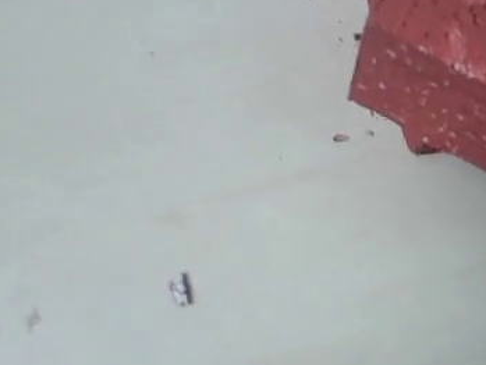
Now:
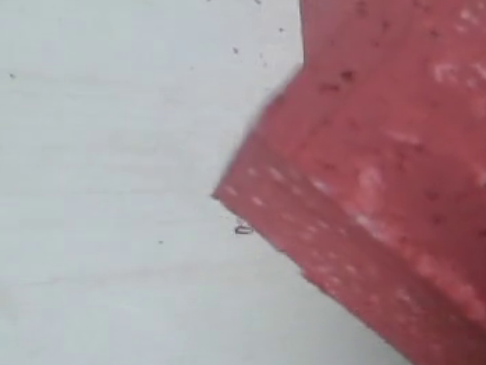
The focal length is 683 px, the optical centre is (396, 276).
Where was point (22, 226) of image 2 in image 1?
[180, 159]
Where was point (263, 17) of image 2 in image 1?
out of view
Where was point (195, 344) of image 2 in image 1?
[319, 230]
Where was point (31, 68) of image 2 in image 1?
[162, 39]
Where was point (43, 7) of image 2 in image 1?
out of view
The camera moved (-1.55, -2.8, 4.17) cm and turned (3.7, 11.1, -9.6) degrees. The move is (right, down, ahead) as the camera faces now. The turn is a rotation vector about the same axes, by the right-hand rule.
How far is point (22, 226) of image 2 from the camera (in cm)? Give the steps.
Match in image 1: (180, 159)
Lens distortion: too large to triangulate
Depth ≈ 17.7 cm
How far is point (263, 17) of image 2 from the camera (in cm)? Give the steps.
Match in image 1: out of view, so can't triangulate
Depth ≈ 21.0 cm
